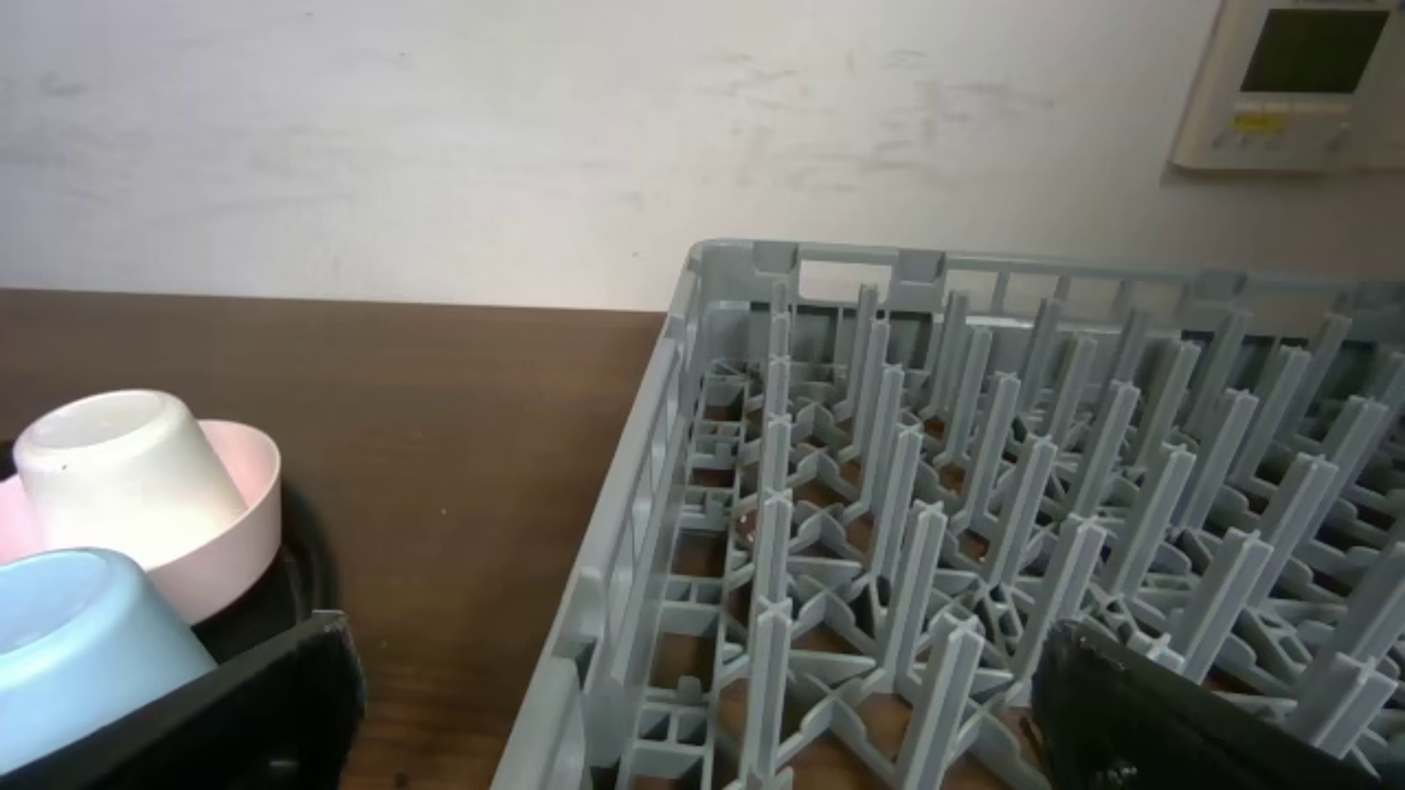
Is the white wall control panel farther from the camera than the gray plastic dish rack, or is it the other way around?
white wall control panel
